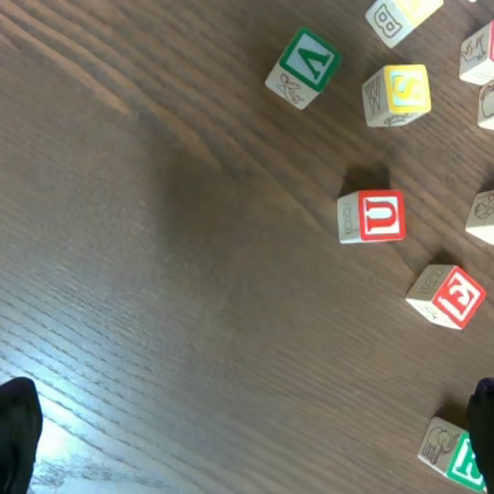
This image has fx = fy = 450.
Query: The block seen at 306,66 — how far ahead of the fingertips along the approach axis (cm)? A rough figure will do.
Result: Approx. 21 cm.
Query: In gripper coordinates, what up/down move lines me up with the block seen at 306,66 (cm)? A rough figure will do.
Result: It's 5 cm up in the gripper's frame.
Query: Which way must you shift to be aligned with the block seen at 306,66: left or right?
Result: Pretty sure it's right.
